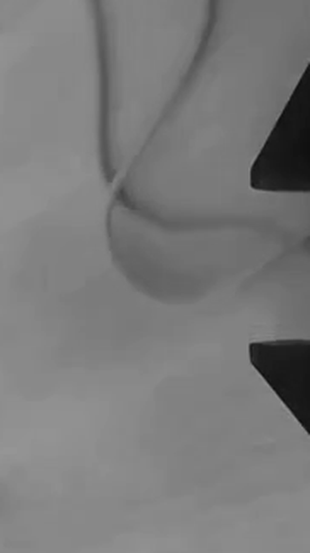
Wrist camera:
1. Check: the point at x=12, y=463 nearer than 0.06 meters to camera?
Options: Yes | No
No
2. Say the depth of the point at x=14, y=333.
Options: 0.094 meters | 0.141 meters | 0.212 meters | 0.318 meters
0.141 meters
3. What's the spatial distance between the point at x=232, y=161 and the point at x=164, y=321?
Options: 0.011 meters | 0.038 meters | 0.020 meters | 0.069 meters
0.038 meters
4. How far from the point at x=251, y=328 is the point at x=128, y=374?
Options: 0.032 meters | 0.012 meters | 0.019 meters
0.032 meters
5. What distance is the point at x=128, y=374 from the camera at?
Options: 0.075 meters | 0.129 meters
0.129 meters
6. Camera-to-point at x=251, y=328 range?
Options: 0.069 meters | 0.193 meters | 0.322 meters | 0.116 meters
0.116 meters
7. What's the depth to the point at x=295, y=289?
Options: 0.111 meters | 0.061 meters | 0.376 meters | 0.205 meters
0.111 meters
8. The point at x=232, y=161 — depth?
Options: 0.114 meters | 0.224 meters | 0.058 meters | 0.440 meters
0.114 meters
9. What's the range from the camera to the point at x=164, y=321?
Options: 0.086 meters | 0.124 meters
0.124 meters
